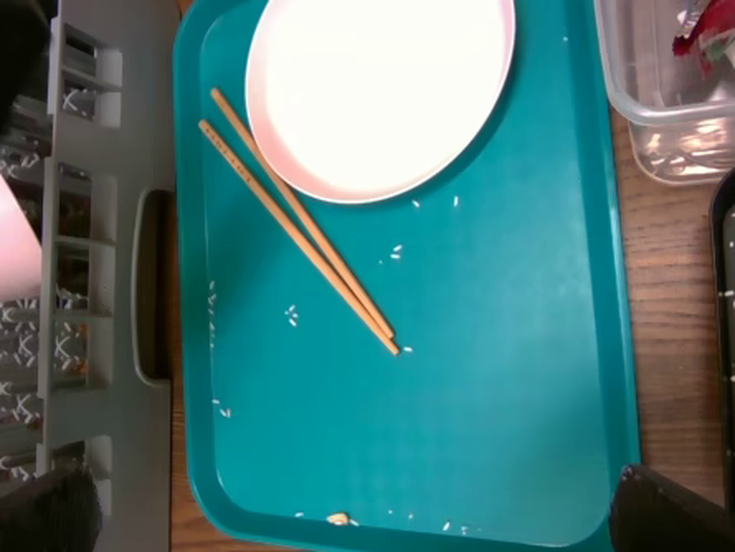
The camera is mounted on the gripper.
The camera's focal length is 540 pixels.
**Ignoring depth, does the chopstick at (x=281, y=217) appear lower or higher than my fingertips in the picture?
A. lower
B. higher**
B

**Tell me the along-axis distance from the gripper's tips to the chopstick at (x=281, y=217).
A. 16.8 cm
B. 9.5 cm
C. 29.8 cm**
C

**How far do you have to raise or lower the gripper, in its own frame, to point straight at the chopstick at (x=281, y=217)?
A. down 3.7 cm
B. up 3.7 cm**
A

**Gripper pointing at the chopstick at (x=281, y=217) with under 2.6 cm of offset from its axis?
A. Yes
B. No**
B

